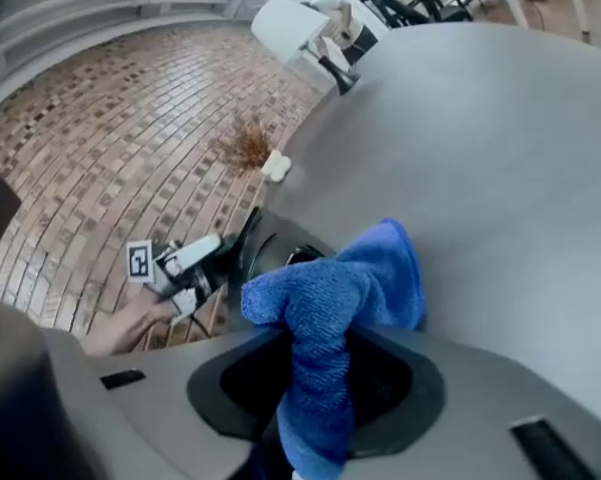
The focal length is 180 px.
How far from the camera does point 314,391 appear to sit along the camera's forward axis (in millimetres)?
87

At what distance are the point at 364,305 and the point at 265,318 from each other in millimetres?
60

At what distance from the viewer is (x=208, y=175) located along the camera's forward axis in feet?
2.444

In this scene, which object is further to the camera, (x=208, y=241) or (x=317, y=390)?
(x=208, y=241)

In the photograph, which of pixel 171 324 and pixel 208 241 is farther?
pixel 171 324

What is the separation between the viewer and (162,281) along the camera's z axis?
24.6 cm

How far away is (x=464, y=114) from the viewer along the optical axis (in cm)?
11.3

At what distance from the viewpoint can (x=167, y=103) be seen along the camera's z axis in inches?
27.61

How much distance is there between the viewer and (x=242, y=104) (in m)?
1.026

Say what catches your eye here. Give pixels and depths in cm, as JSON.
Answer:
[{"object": "cloth", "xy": [339, 288], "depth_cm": 9.7}]

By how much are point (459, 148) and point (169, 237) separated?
2.552 feet

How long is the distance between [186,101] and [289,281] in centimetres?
123.0

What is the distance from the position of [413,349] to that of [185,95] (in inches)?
53.13

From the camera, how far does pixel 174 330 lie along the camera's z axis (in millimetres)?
496

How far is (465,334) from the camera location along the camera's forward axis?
7.5 centimetres

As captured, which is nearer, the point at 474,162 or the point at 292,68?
the point at 474,162

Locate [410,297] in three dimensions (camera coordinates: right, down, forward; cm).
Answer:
(7.8, 4.2, 11.3)

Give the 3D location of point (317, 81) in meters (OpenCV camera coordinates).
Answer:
(0.209, -2.300, 2.065)
